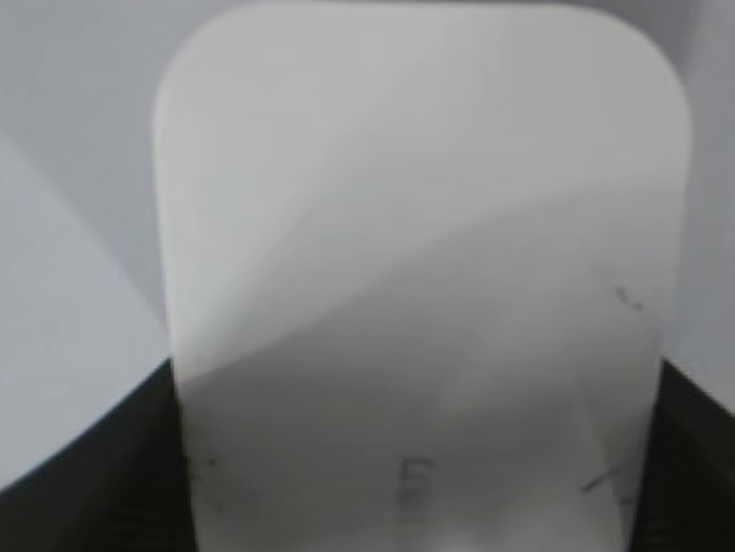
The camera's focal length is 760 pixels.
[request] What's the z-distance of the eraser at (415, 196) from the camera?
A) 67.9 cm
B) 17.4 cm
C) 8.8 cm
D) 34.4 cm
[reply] C)
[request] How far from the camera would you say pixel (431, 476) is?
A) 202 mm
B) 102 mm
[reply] B)
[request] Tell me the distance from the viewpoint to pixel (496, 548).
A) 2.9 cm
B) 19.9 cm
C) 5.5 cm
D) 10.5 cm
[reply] D)
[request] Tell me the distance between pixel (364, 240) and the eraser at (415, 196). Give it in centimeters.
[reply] 0.8 cm.
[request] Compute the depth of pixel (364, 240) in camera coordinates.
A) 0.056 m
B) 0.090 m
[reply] B)
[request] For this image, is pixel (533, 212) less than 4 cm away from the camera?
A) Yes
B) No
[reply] B)
